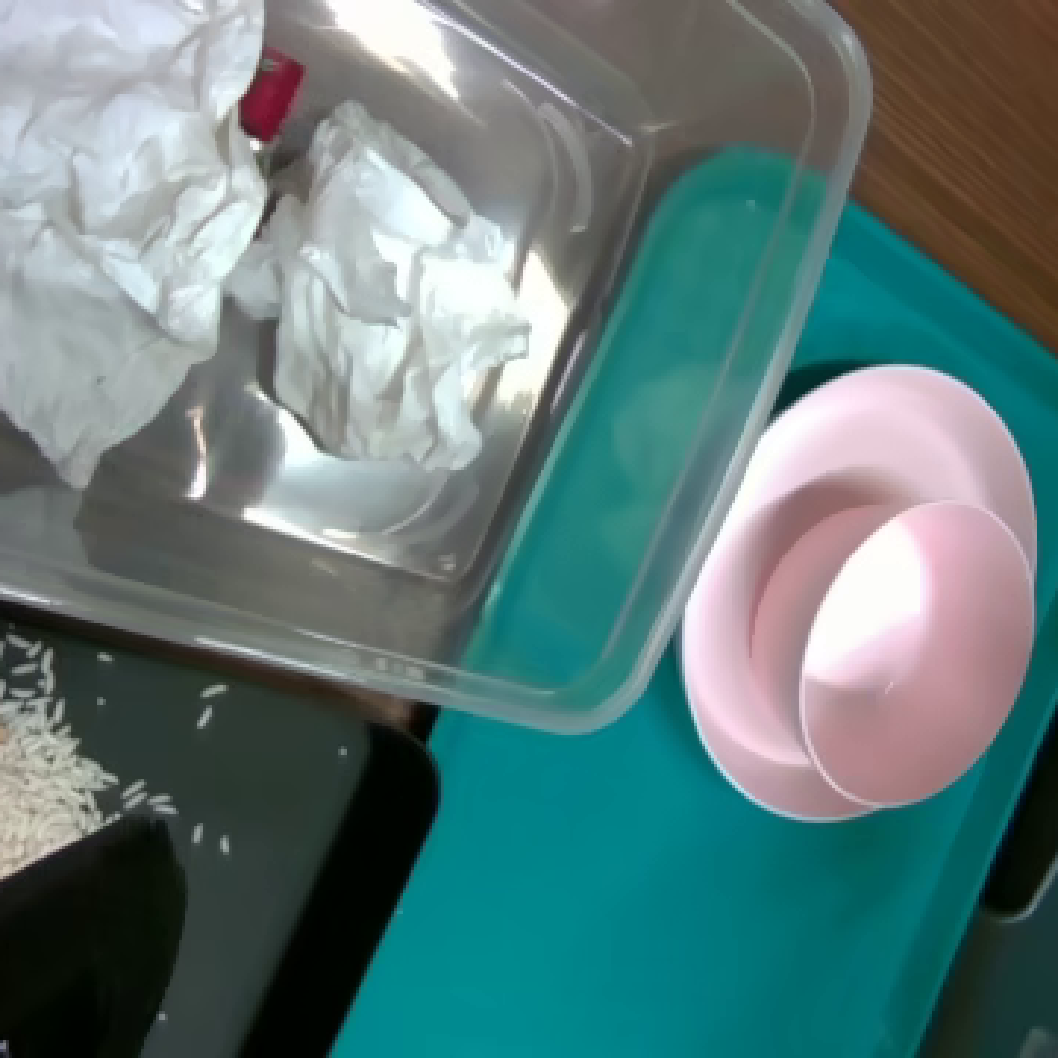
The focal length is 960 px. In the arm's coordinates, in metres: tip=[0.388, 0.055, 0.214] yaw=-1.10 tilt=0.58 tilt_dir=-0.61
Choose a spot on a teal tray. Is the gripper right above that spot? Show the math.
Teal tray: at (633, 921)
Going straight down, the gripper lands at: (266, 515)
Offset right in the image: about 0.127 m
Offset up in the image: about -0.174 m
Image right, in the arm's axes = (cos(yaw), sin(yaw)) = (cos(-1.10), sin(-1.10)) = (0.454, -0.891)
Image up, in the arm's axes = (-sin(yaw), cos(yaw)) = (0.891, 0.454)
Move = offset right * image right + offset up * image up = 0.127 * (0.454, -0.891) + (-0.174) * (0.891, 0.454) = (-0.097, -0.192) m
New position = tip + move = (0.388, 0.055) + (-0.097, -0.192) = (0.291, -0.137) m
Length of the move = sqrt((-0.097)^2 + (-0.192)^2) = 0.215 m
Lined up (within 0.02 m)? 0.215 >= 0.02, so no
